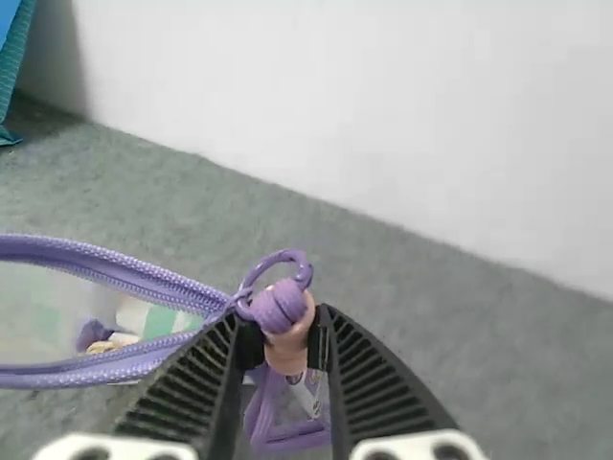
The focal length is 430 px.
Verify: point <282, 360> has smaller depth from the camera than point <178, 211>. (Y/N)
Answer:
Y
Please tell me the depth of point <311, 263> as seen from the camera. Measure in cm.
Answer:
43.2
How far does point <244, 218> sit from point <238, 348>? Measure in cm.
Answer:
36.8
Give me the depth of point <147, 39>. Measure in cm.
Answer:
49.0
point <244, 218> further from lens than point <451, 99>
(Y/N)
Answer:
Y
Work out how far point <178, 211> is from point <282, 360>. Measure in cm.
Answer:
36.9
